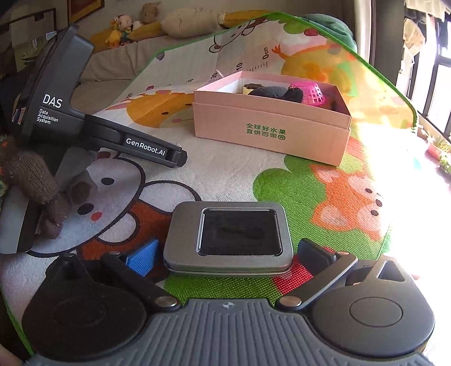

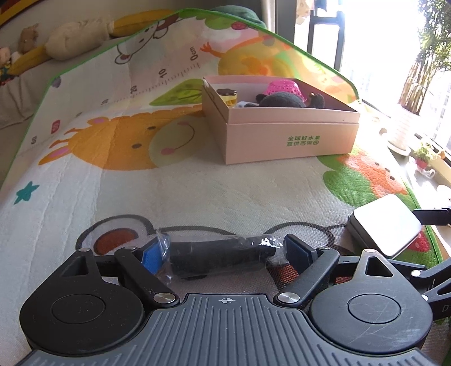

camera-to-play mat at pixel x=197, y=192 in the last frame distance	0.212 metres
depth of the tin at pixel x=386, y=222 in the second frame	0.157 metres
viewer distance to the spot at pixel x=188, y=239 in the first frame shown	0.128 metres
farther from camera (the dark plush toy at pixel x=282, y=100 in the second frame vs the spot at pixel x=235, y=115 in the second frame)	The dark plush toy at pixel x=282, y=100 in the second frame
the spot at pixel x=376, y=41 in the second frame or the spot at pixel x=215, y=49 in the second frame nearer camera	The spot at pixel x=215, y=49 in the second frame
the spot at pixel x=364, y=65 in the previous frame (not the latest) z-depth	0.356 metres
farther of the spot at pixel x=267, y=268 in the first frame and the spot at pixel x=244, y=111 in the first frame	The spot at pixel x=244, y=111 in the first frame
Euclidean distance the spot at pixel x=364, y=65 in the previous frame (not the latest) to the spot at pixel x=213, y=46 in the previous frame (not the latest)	0.579 metres
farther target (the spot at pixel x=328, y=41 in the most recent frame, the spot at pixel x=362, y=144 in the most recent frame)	The spot at pixel x=328, y=41 in the most recent frame
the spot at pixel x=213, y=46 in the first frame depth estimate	0.692 metres
